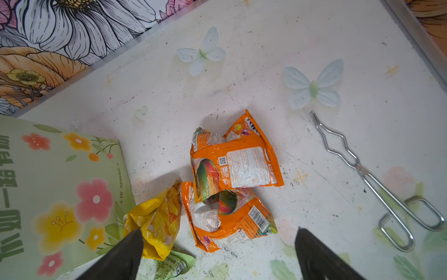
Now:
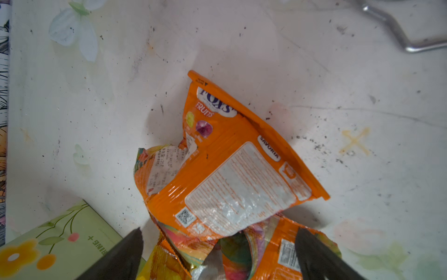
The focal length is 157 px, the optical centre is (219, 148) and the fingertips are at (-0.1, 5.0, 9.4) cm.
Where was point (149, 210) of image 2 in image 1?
[198, 154]
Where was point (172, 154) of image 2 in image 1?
[219, 137]
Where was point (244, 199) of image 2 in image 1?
[250, 166]
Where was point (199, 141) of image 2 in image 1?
[241, 135]
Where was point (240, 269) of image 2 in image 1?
[228, 207]
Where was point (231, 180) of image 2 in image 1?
[249, 156]
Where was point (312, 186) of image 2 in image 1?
[279, 178]
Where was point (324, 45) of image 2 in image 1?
[300, 132]
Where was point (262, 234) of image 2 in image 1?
[245, 197]
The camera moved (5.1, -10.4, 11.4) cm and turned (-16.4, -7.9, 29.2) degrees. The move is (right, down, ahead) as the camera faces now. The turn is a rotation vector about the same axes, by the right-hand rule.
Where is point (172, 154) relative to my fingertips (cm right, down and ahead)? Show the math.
Same point in image 1: (219, 137)
Lens distortion: small
Corrected for the turn = (219, 137) rotated by (16.4, 7.9, -29.2) degrees = (223, 87)
Shift in y = 87 − 154 = -67 px
Pixels from centre = 87 − 148 = -61 px
Depth = (focal length × move down − pixels from centre × move ahead) ÷ shift = (157 × (-10.4) − (-61) × 11.4) ÷ (-67) = (-1632.8 − (-695.4)) ÷ (-67) = -937.4 ÷ (-67) = 14.0 cm
Right of the camera = (x − centre x) × depth ÷ focal length = (172 − 219) × 14.0 ÷ 157 = -4.2 cm
Down from the camera = (y − centre y) × depth ÷ focal length = (154 − 148) × 14.0 ÷ 157 = 0.5 cm
Offset = (right, down, depth) − fingertips = (-4.2, 0.5, 14.0) − (-0.1, 5.0, 9.4) = (-4.1, -4.5, 4.6) cm
Between the fingers? no
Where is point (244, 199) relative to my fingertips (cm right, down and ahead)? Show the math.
Same point in image 1: (250, 166)
Lens distortion: small
Corrected for the turn = (250, 166) rotated by (16.4, 7.9, -29.2) degrees = (267, 98)
Shift in y = 98 − 199 = -101 px
Pixels from centre = 98 − 148 = -50 px
Depth = (focal length × move down − pixels from centre × move ahead) ÷ shift = (157 × (-10.4) − (-50) × 11.4) ÷ (-101) = (-1632.8 − (-570)) ÷ (-101) = -1062.8 ÷ (-101) = 10.5 cm
Right of the camera ≈ 1.7 cm
Down from the camera ≈ 3.2 cm
Offset = (right, down, depth) − fingertips = (1.7, 3.2, 10.5) − (-0.1, 5.0, 9.4) = (1.8, -1.8, 1.1) cm
Between the fingers? no
